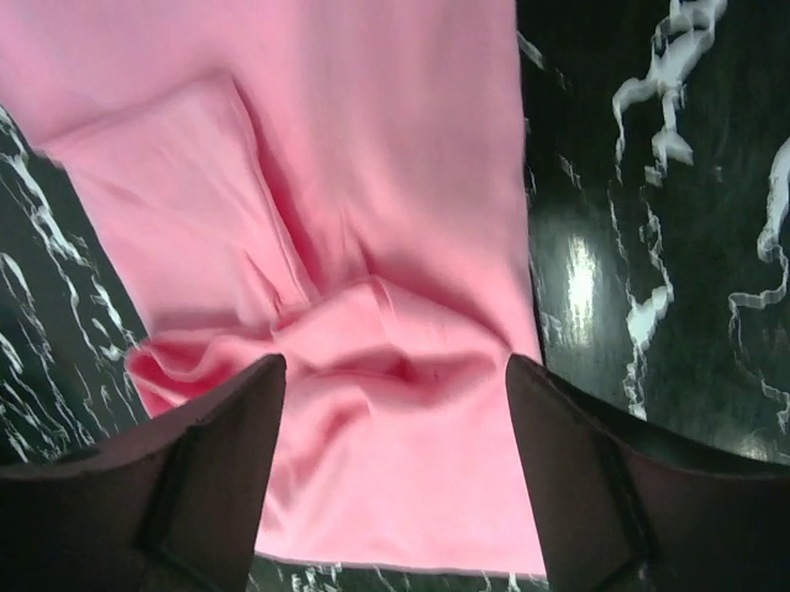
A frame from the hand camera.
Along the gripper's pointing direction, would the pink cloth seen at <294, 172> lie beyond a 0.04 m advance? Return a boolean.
True

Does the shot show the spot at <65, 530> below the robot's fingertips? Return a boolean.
True

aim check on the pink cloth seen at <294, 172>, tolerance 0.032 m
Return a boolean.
False

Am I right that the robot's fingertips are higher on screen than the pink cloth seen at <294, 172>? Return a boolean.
False

